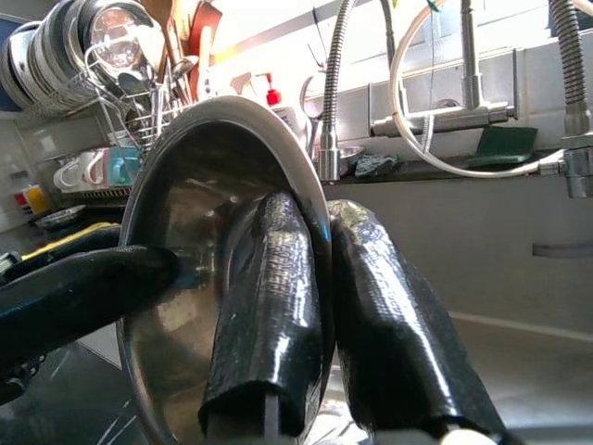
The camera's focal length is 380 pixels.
(1) How far is the surface at (135, 343) from where the picture was taken?
Solution: 16.4 cm.
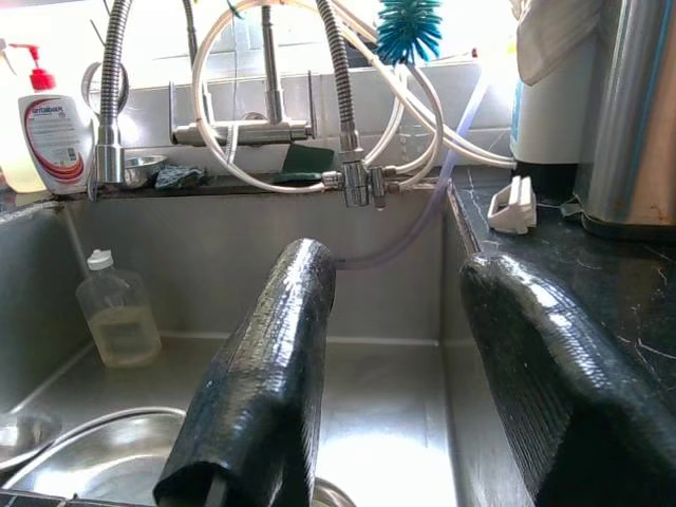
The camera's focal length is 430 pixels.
(2) How far is the surface at (556, 86) from where the picture was taken?
Solution: 36.8 cm.
